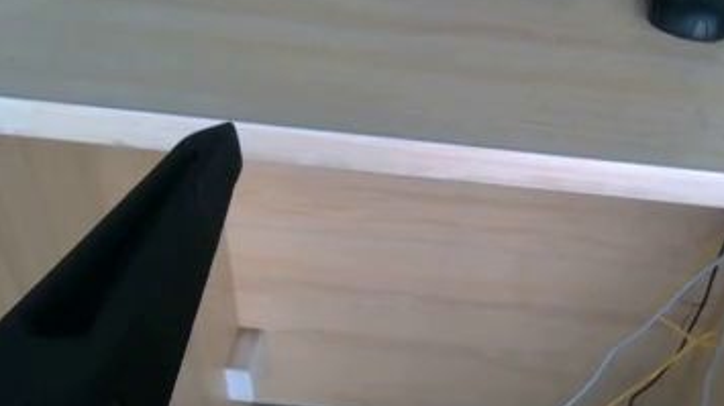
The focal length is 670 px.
### Please compare the point at (x=178, y=107) and the point at (x=404, y=370) and say which is nearer to the camera.
the point at (x=178, y=107)

### Please report the distance between the lens and the point at (x=504, y=404). (Unit: mm)
about 1141 millimeters

### How far is the point at (x=506, y=25) from where the picture was taken? (Unit: mm)
about 380 millimeters

### Looking at this photo, is the point at (x=247, y=351) or the point at (x=466, y=247) farther from where the picture was taken?
the point at (x=247, y=351)

### In this picture, how far from the camera is the point at (x=260, y=229)? (Unit: mm)
about 963 millimeters

### how far apart the point at (x=506, y=25) and the point at (x=404, y=370)
(Unit: mm)
about 824 millimeters

